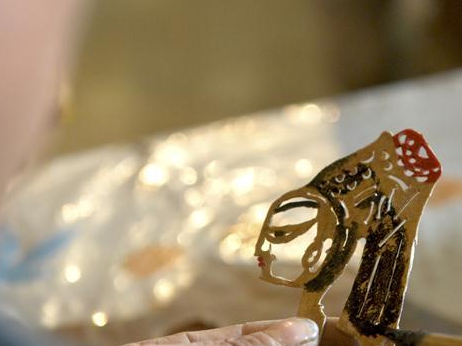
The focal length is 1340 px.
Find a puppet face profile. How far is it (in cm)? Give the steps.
Position in the image: (351, 217)
Endpoints: (313, 289), (419, 135)
Size in the image = √((419 − 313)² + (289 − 135)²) = 187 px
Physical size ≈ 6.2 cm
Distance = focal length × physical size ÷ size in the image = 1340 × 6.2 ÷ 187 = 44.4 cm
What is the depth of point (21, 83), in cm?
45.4
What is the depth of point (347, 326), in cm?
44.8
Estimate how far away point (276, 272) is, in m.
0.47
